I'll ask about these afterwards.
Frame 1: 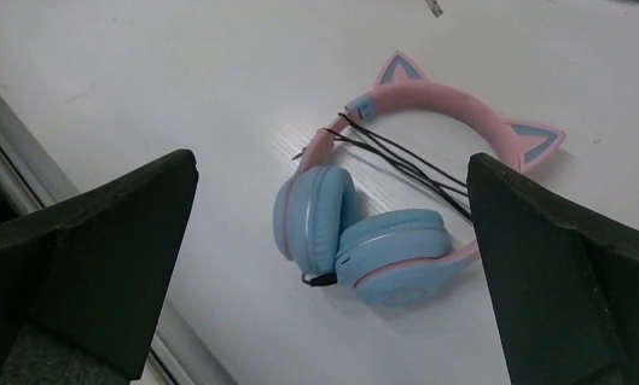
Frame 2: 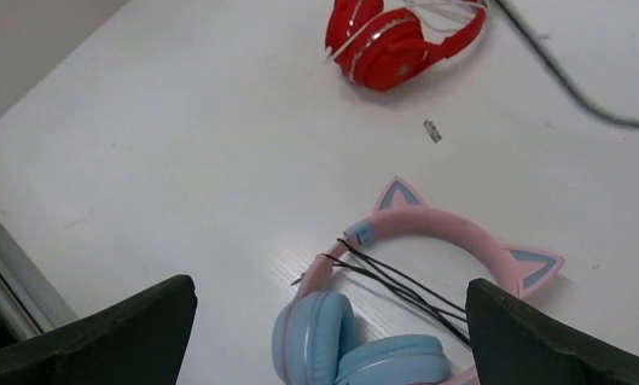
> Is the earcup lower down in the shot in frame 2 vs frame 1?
yes
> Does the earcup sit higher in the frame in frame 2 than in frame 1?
no
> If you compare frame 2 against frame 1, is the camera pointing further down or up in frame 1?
down
